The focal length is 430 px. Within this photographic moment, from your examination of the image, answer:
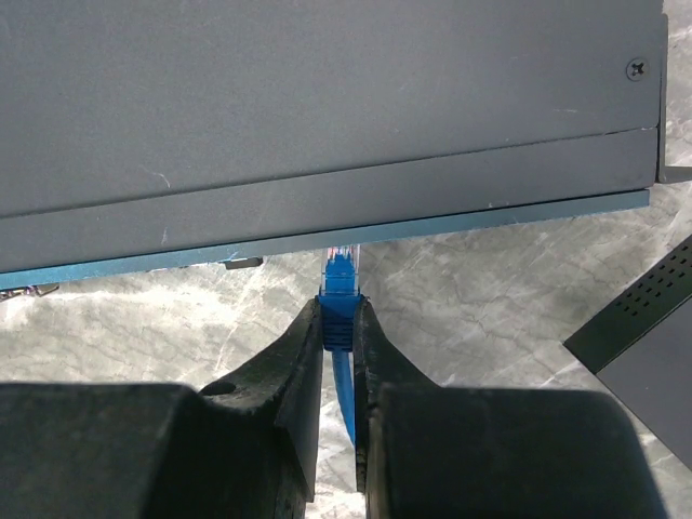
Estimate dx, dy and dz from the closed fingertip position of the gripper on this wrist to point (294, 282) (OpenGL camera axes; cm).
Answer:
(-1.8, 0.9, -1.7)

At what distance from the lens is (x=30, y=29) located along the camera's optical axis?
0.106 meters

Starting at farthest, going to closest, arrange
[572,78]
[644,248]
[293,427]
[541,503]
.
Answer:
[644,248] → [572,78] → [293,427] → [541,503]

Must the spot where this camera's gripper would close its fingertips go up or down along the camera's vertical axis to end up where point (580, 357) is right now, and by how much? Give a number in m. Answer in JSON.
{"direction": "down", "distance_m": 0.019}

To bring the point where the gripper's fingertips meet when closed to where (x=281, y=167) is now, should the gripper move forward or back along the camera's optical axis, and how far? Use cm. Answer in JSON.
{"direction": "back", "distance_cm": 3.6}

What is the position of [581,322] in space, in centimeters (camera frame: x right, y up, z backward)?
(8.9, -2.6, -16.6)

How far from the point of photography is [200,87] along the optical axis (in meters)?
0.108

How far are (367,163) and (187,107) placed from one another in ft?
0.160

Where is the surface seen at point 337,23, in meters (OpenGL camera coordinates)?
(-0.004, 0.057, -0.104)

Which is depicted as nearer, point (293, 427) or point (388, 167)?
point (293, 427)

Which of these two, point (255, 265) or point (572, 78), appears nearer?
point (572, 78)

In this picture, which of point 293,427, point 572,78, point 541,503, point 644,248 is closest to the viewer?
point 541,503

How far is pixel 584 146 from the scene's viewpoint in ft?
0.356

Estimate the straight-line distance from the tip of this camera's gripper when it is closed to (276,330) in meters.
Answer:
0.036

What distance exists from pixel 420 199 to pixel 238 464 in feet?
0.274

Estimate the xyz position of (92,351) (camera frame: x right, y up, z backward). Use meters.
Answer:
(-0.110, -0.040, -0.176)

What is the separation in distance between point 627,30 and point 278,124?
0.291 ft

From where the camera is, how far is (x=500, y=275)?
163mm

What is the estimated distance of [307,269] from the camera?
16.5cm

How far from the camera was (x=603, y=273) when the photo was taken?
16.1cm

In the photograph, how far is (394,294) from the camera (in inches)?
6.53

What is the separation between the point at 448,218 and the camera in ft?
0.378

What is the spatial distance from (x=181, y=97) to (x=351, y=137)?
4.5 cm

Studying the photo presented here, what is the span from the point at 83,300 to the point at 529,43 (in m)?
0.181

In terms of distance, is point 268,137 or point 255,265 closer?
point 268,137

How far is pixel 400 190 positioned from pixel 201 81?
5.8cm

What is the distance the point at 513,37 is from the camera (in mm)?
103
